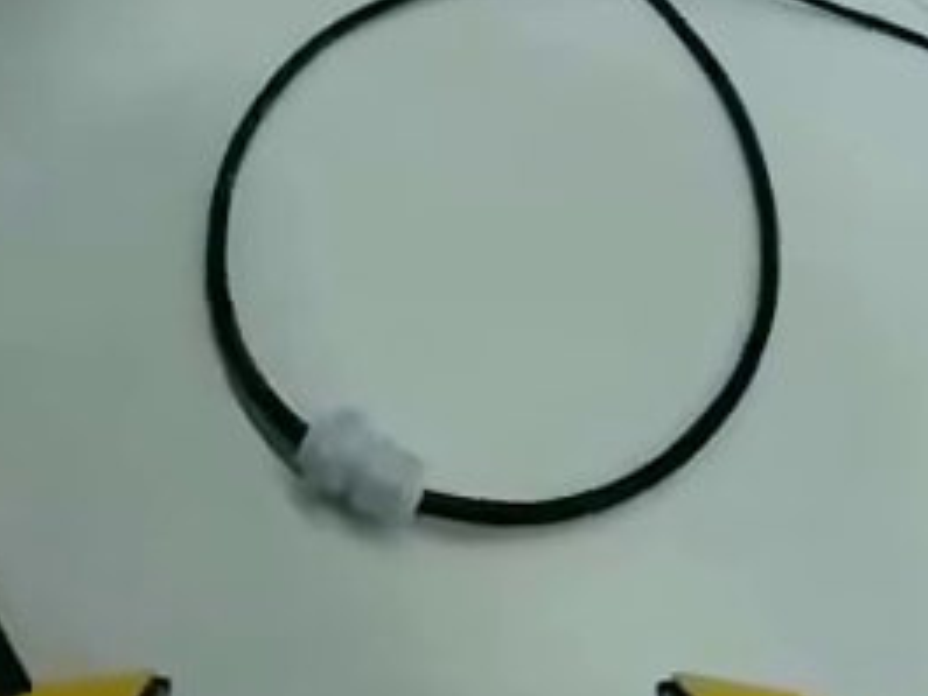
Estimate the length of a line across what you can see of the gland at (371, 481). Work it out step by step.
Real size ≈ 3.4 cm
Edge pixels: (309, 431), (415, 517)
Size in pixels = √((415 − 309)² + (517 − 431)²) = 136 px
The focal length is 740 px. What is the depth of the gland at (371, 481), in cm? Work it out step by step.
Distance from the camera = focal length × real size ÷ size in pixels = 740 × 3.4 ÷ 136 = 18.5 cm
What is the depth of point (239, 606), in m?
0.18
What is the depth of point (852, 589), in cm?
18.6
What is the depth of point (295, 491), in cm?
19.3
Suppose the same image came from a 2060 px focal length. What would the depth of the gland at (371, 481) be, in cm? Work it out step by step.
Distance from the camera = focal length × real size ÷ size in pixels = 2060 × 3.4 ÷ 136 = 51.5 cm
